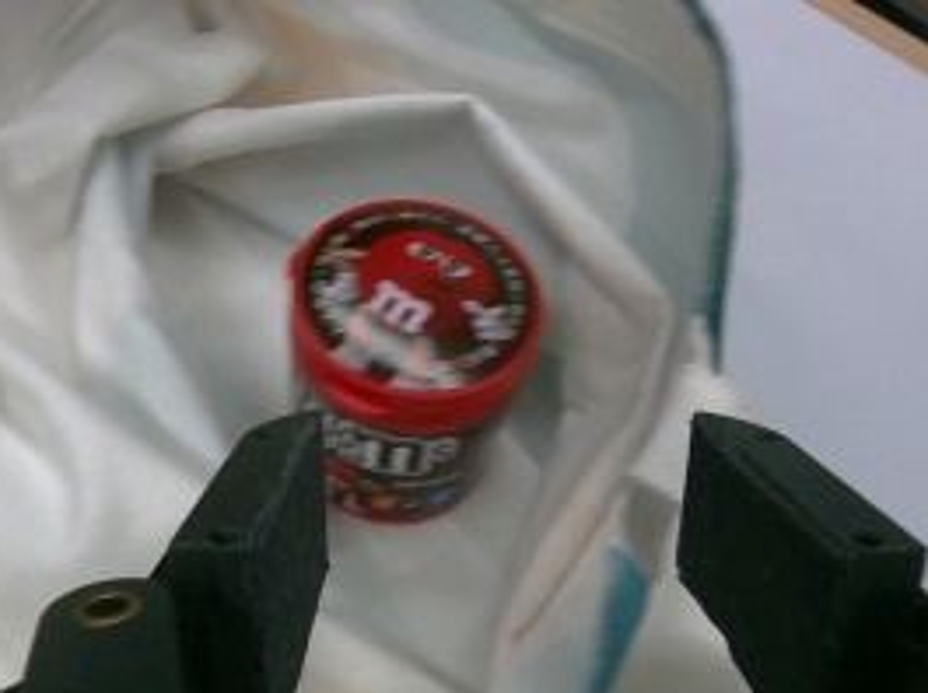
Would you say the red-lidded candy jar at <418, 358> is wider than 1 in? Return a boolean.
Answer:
true
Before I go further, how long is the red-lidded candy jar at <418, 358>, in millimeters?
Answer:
Maybe 91 mm.
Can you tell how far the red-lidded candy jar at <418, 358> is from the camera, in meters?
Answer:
That's 0.177 m.
